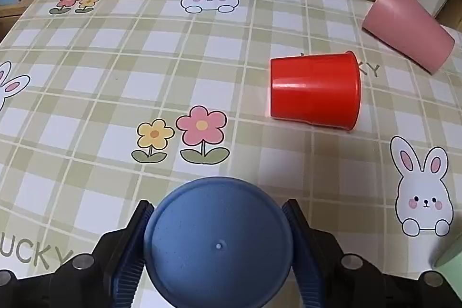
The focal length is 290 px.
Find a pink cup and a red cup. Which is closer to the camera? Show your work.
Pink cup: pixel (397, 18), depth ≈ 25.8 cm
Red cup: pixel (317, 89), depth ≈ 20.1 cm
Compare the depths: 20.1 < 25.8
Closer: red cup
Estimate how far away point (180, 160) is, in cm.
22.7
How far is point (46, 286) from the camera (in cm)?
7.0
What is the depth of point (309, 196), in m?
0.211
